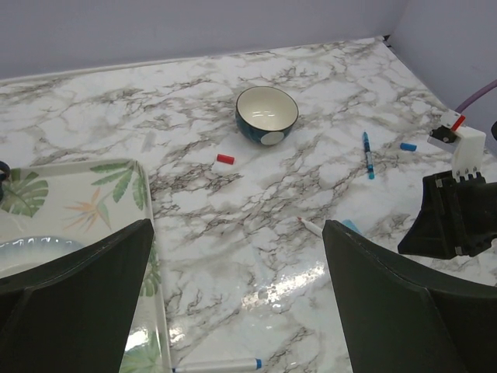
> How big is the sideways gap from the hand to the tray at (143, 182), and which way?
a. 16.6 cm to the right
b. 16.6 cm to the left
b
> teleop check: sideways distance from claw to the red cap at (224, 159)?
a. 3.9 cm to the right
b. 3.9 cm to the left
b
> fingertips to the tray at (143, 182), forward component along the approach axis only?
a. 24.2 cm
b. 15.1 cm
a
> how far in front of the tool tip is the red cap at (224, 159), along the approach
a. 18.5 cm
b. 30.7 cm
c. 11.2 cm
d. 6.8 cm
b
